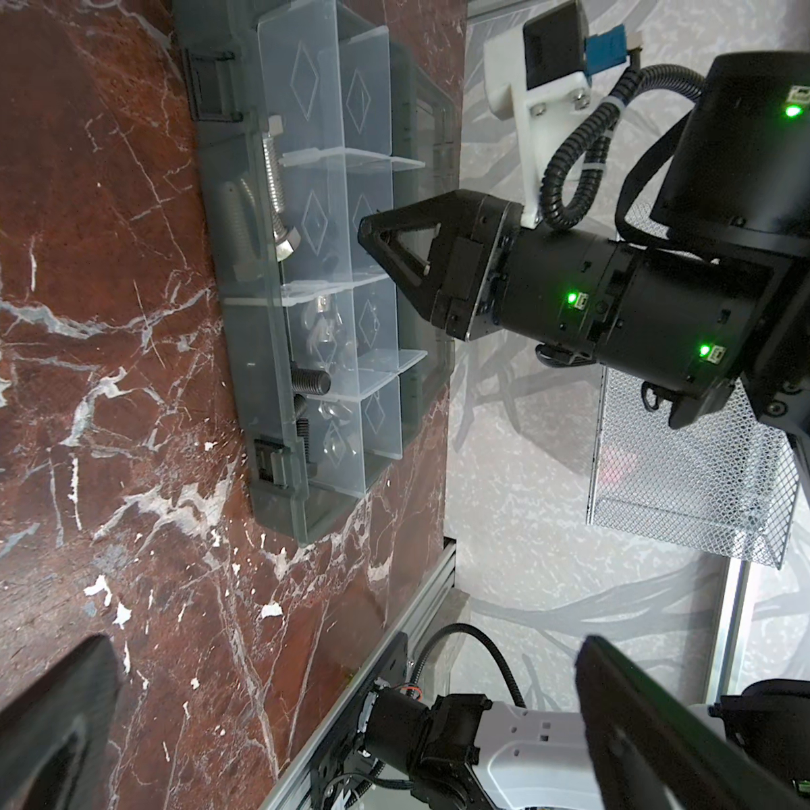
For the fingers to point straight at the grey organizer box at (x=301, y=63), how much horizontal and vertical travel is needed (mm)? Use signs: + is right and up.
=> [-27, 134]
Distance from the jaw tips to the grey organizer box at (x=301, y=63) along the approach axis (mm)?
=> 251
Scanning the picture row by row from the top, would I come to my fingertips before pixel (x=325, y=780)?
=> yes
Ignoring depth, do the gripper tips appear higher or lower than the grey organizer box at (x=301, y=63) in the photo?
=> lower
